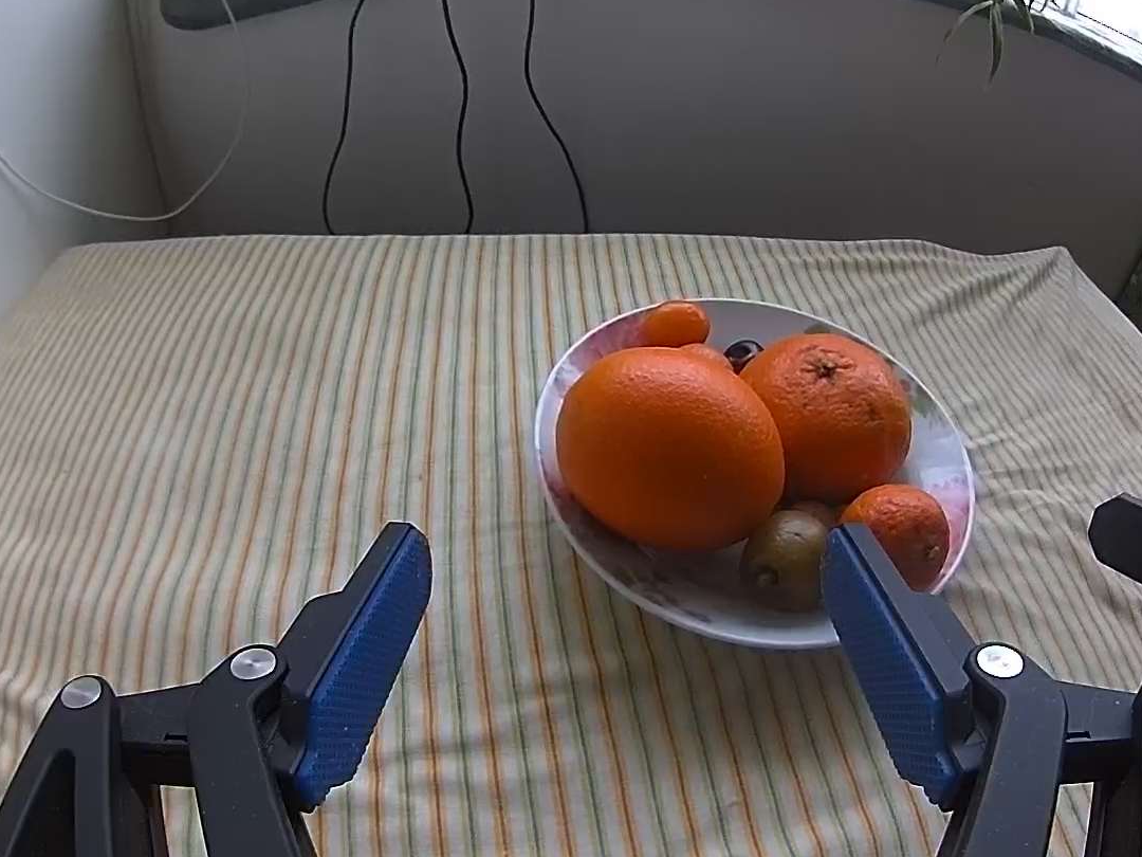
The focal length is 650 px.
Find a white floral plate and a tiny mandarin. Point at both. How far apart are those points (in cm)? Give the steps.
White floral plate: pixel (952, 445), depth ≈ 25.0 cm
Tiny mandarin: pixel (677, 324), depth ≈ 28.2 cm
Gap across the image ≈ 12.8 cm
Depth gap = 28.2 - 25.0 = 3.2 cm
Total distance = √(gap across the image² + depth gap²) = √(12.8² + 3.2²) = 13.2 cm
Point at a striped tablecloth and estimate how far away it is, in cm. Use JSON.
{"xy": [238, 419], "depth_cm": 26.1}
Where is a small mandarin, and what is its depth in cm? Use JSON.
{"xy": [899, 522], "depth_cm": 18.3}
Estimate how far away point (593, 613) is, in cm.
21.4
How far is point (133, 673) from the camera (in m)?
0.160
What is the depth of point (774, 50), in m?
0.493
